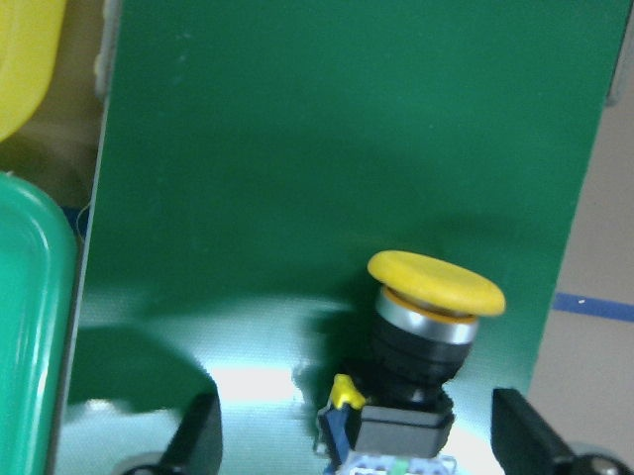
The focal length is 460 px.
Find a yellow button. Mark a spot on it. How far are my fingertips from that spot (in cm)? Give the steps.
Where the fingertips would meet: pixel (352, 403), depth ≈ 16.0 cm
Yellow button: pixel (432, 281), depth ≈ 12.5 cm
Forward = object depth - fingertip depth = 12.5 - 16.0 = -3.5 cm
Right of the fingertips ≈ 1.9 cm
Down from the fingertips ≈ -4.6 cm
Total distance = √(forward² + right² + down²) = √((-3.5)² + 1.9² + (-4.6)²) = 6.1 cm
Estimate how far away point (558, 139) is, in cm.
14.8
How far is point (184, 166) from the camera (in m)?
0.125
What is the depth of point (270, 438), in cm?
14.3
